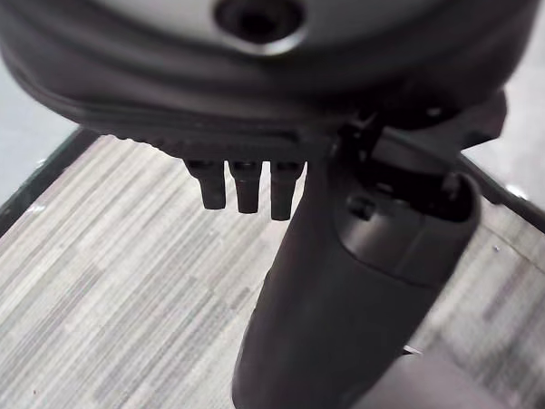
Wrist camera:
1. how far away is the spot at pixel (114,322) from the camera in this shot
About 64.7 cm.
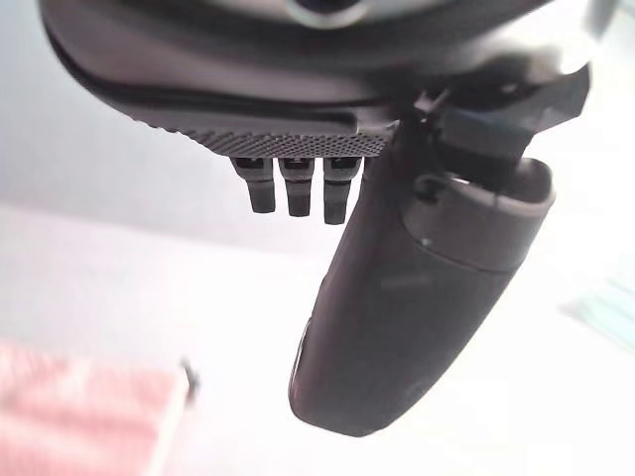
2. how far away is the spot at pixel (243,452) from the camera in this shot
About 47.6 cm.
